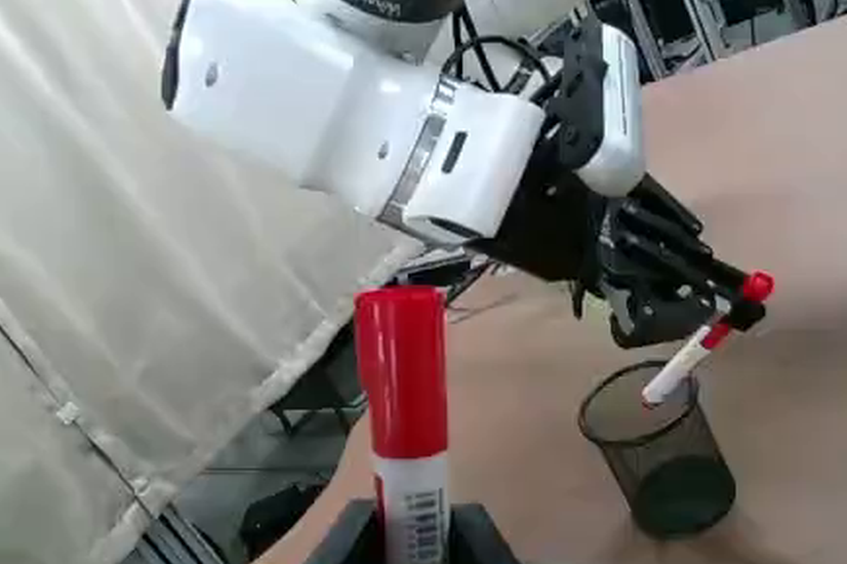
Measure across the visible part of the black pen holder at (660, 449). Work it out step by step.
True size: about 12.8 cm
Opposite edges: (620, 369), (701, 531)
Apparent size = sqrt((701 - 620)^2 + (531 - 369)^2) = 181 px
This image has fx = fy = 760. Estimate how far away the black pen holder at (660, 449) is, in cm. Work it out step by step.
Distance from the camera = focal length * true size / apparent size = 760 * 12.8 / 181 = 53.7 cm
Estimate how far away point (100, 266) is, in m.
1.344
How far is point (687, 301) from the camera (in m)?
0.431
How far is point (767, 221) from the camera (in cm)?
88.5
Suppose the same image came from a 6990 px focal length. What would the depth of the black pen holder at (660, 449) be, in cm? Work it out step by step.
Distance from the camera = focal length * true size / apparent size = 6990 * 12.8 / 181 = 494.3 cm
